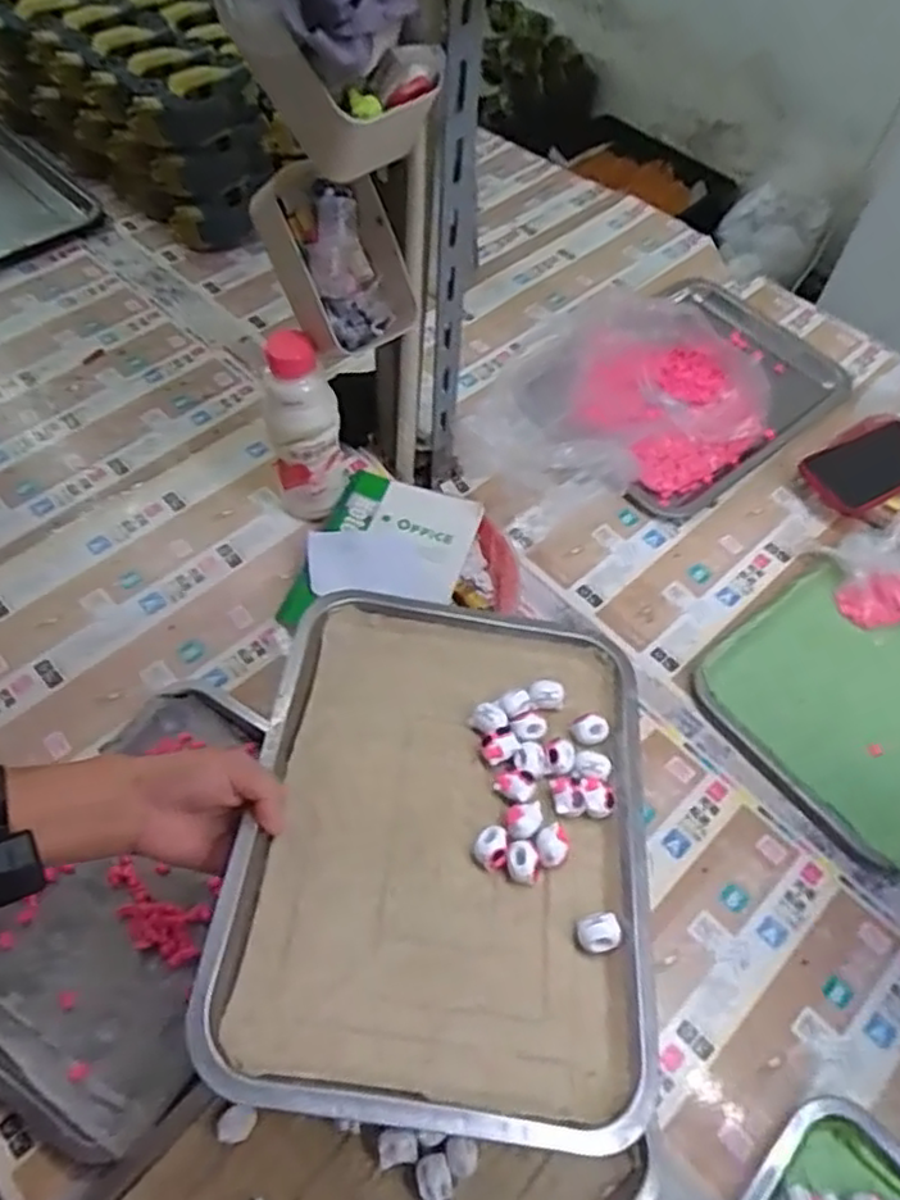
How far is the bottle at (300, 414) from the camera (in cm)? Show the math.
Endpoints: (286, 329), (318, 522)
Actual size ≈ 18.2 cm
Size in pixels = √((318 − 286)² + (522 − 329)²) = 196 px
Focal length ≈ 810 px
Depth = focal length × actual size ÷ size in pixels = 810 × 18.2 ÷ 196 = 75.2 cm
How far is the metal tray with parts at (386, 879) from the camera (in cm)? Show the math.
Endpoints: (414, 602), (414, 1131)
Actual size ≈ 34.9 cm
Size in pixels = 1131 − 602 = 529 px
Depth = focal length × actual size ÷ size in pixels = 810 × 34.9 ÷ 529 = 53.4 cm
